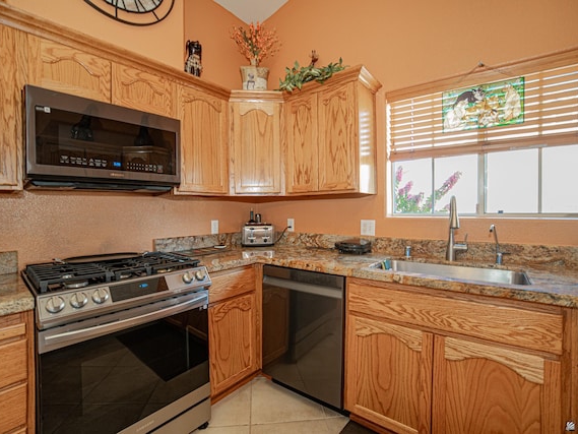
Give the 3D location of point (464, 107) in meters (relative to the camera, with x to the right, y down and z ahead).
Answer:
(1.20, -0.75, 2.04)

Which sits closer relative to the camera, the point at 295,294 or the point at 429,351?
the point at 429,351

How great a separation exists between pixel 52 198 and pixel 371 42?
252 cm

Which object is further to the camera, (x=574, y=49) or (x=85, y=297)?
(x=574, y=49)

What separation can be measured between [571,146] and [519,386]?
4.61ft

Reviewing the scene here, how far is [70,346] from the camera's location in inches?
46.3

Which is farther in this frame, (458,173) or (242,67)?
(242,67)

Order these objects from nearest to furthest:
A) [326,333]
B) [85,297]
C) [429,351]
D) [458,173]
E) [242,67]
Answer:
[85,297], [429,351], [326,333], [458,173], [242,67]

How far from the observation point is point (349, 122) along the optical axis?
2100mm

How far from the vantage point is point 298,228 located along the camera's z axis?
2.77m

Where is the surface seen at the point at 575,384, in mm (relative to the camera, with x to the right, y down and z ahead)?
(1119, 656, 1183)

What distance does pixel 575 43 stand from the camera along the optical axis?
1.69 metres

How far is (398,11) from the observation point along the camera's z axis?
222 centimetres

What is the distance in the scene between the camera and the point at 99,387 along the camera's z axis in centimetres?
126

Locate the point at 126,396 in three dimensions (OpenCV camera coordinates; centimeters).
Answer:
(-78, 86, 136)

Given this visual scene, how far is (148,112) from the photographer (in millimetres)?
1829

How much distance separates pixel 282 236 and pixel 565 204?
2008 mm

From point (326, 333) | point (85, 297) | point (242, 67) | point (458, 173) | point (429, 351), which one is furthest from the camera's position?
point (242, 67)

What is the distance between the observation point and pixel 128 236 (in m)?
2.04

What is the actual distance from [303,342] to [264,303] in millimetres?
383

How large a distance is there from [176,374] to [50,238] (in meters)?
1.09

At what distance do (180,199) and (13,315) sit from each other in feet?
4.53

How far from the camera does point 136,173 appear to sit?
1726 millimetres
